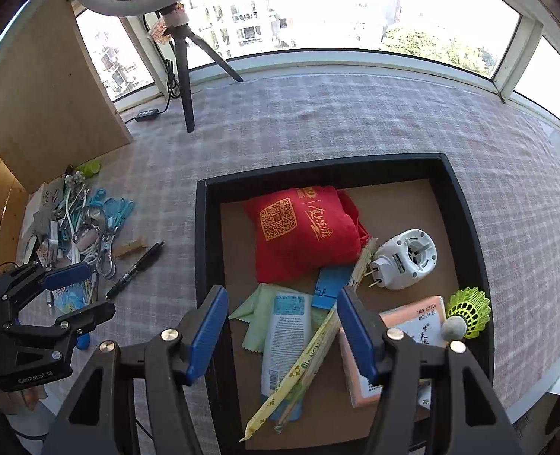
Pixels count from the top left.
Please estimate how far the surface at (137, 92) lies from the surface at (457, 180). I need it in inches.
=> 26.1in
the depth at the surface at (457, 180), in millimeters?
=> 222mm
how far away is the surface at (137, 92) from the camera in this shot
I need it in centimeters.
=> 40.9cm
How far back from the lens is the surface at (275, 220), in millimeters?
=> 228mm
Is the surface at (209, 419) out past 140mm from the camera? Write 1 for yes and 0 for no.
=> 1
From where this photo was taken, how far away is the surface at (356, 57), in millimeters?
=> 371mm
